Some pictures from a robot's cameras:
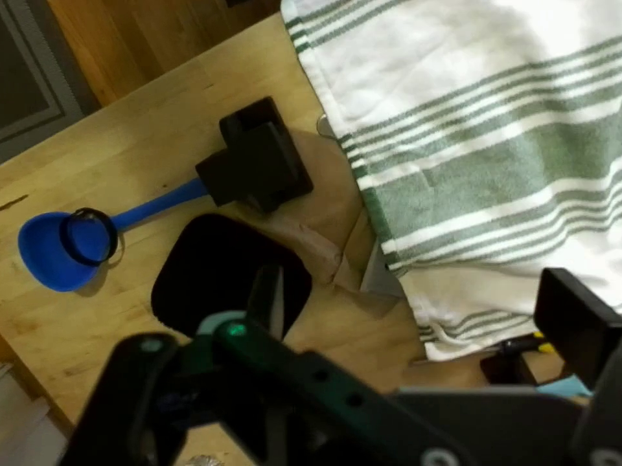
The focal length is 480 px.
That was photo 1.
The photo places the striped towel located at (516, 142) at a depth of 43.0 centimetres.
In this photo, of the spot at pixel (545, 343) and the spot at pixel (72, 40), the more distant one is the spot at pixel (72, 40).
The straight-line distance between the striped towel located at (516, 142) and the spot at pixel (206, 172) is 28.6 centimetres.
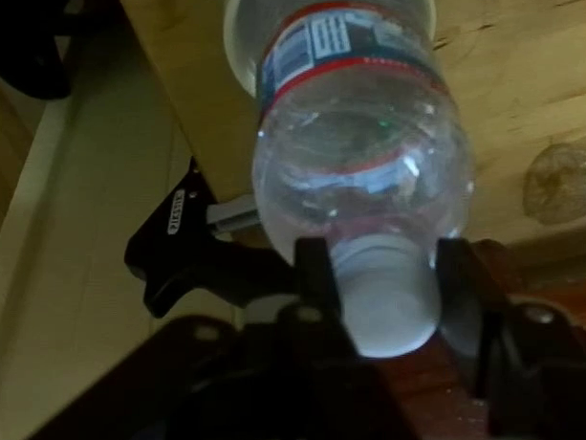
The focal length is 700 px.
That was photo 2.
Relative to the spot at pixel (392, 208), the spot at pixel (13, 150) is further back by 127.4 centimetres.
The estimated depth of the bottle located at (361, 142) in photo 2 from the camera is 18.3 centimetres.
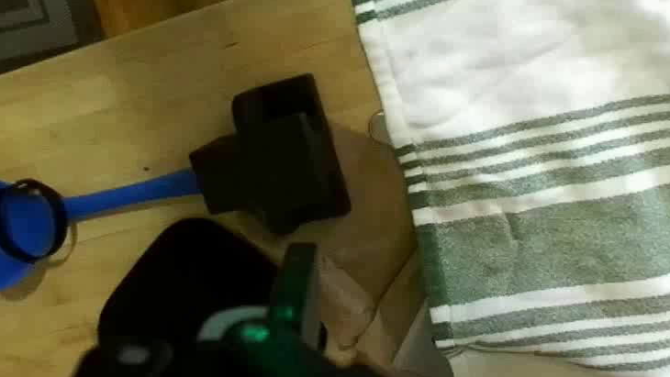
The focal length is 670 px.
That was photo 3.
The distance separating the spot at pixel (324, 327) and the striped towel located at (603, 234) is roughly 21.1 centimetres.
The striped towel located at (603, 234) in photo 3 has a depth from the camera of 42.9 centimetres.
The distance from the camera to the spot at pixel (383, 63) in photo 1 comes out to 42.4 centimetres.
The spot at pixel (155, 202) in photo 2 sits 78.1 centimetres from the camera.
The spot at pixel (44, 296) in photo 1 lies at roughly 57.6 centimetres from the camera.
